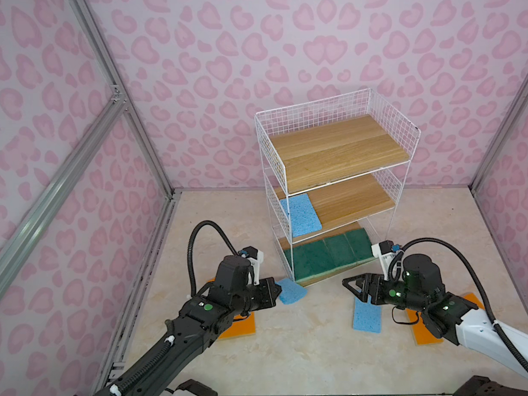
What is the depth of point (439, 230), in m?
1.110
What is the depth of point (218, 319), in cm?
58.0
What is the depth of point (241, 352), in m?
0.851
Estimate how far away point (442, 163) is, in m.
1.183
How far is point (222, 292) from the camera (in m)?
0.625
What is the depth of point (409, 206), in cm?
118.7
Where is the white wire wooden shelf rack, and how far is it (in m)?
(330, 165), 0.700 m
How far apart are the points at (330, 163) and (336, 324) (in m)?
0.467
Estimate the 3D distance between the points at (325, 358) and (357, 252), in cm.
33.3
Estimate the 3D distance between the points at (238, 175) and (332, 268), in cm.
52.1
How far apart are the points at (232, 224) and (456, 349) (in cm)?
78.2
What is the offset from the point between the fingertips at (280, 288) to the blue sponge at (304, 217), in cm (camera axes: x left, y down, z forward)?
-6.1, -18.1, -1.8
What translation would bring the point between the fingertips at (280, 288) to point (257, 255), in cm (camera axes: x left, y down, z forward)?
5.0, -9.1, -5.2
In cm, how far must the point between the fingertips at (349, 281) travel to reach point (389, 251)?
13.4
